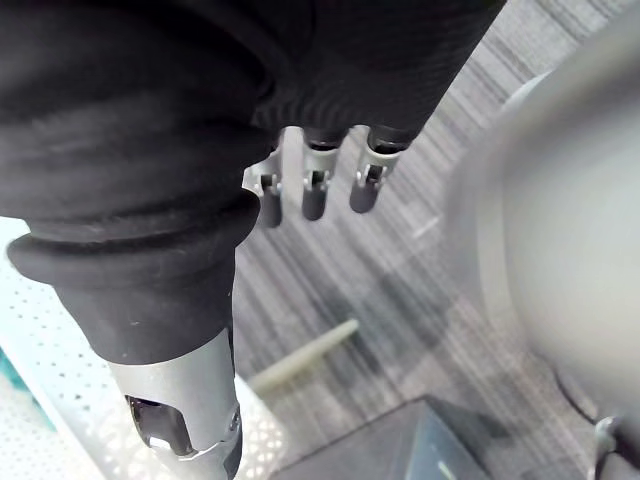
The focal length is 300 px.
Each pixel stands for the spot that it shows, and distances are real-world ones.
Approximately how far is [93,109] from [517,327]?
196 mm

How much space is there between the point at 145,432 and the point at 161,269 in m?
0.05

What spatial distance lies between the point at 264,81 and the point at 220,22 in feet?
0.05

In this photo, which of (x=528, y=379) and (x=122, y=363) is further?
(x=528, y=379)

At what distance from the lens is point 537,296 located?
0.506 feet

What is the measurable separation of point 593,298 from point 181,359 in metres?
0.17

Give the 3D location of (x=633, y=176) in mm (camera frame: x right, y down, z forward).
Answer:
(128, -30, 118)

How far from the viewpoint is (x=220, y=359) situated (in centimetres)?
7.8

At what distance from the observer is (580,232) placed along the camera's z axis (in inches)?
5.39

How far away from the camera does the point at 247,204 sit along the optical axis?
65mm

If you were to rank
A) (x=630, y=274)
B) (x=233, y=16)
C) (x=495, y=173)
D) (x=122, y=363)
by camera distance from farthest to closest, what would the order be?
(x=495, y=173) > (x=630, y=274) > (x=122, y=363) > (x=233, y=16)

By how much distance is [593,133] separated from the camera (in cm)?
13.5

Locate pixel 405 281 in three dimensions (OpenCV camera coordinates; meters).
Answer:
(0.213, 0.070, 0.689)

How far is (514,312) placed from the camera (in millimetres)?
164

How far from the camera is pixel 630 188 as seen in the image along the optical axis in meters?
0.12

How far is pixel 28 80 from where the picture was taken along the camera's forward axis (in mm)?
35

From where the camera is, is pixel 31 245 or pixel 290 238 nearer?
pixel 31 245

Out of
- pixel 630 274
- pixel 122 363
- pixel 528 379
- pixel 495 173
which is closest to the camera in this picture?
pixel 122 363

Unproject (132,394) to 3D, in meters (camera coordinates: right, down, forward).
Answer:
(-0.042, 0.034, 0.071)

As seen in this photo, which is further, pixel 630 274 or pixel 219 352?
pixel 630 274

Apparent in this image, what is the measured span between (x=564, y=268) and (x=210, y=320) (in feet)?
0.54

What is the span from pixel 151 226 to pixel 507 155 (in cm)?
18.2

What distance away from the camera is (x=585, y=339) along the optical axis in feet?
0.47
